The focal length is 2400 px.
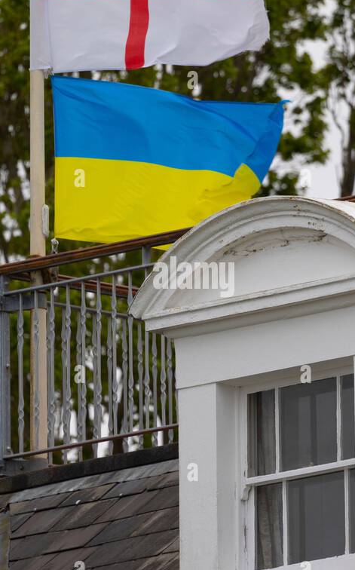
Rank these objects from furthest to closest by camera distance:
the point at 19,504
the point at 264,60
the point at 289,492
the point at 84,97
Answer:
the point at 264,60 → the point at 84,97 → the point at 19,504 → the point at 289,492

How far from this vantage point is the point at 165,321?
1173cm

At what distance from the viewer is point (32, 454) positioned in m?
13.7

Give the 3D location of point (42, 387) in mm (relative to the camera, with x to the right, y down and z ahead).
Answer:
(-789, 602, 14031)

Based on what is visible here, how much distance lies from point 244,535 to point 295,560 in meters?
0.30

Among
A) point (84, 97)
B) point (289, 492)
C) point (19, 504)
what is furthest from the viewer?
point (84, 97)

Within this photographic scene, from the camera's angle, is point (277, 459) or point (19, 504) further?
point (19, 504)

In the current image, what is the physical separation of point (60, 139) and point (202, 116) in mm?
1188

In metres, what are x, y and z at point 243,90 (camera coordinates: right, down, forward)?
(0.85, -2.53, 31.17)

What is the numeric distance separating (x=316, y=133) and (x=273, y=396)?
19.1m

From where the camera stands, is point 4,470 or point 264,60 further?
point 264,60

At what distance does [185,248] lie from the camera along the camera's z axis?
11589mm

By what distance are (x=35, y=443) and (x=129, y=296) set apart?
1026 mm

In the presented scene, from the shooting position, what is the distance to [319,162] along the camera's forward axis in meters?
30.4

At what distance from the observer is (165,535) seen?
1246cm

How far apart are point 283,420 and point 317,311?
1.89ft

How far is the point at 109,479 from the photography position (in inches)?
522

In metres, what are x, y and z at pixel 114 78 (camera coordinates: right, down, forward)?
(-0.80, -2.65, 30.80)

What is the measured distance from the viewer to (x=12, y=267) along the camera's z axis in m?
13.9

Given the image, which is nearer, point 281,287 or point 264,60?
point 281,287

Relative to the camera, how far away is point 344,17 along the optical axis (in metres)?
33.6

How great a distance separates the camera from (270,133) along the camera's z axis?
55.5 feet

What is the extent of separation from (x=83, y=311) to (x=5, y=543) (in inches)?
54.2
